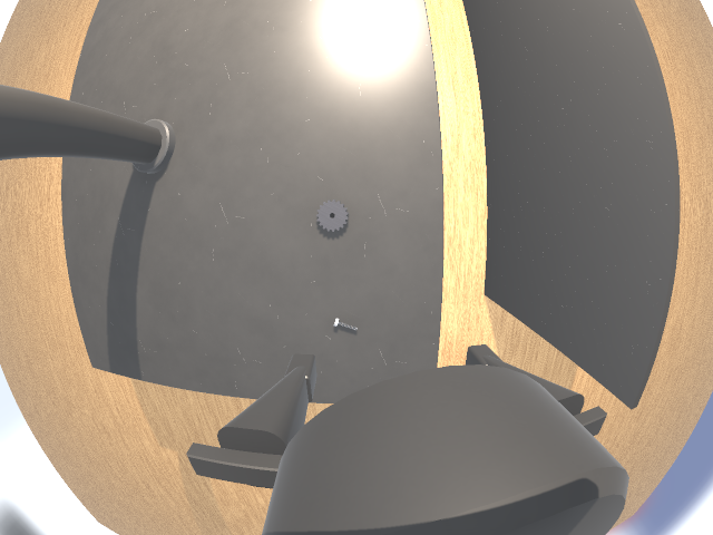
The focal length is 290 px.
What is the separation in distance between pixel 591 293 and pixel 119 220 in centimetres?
92.1

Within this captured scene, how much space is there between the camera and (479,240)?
1.004 metres

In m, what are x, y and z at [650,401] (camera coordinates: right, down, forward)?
(2.276, 1.041, 1.193)

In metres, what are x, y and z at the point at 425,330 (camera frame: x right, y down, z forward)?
(0.102, 0.094, 0.412)

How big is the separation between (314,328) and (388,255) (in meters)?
0.151

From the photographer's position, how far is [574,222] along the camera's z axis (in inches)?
19.69

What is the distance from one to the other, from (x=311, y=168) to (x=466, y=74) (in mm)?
936

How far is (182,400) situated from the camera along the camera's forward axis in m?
1.182

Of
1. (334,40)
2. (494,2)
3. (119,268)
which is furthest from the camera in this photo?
(494,2)

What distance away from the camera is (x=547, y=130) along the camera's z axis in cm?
54.6

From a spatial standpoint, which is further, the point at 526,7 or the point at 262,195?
the point at 526,7

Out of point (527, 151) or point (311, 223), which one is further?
point (527, 151)

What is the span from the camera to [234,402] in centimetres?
116.6

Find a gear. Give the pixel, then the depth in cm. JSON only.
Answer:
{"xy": [326, 215], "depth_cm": 37.3}

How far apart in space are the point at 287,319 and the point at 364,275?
0.131 meters

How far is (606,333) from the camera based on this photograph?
0.395 m

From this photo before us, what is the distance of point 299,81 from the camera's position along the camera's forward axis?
0.345 meters

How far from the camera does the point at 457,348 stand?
1089 mm

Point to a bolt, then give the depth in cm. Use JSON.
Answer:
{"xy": [340, 323], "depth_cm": 40.4}
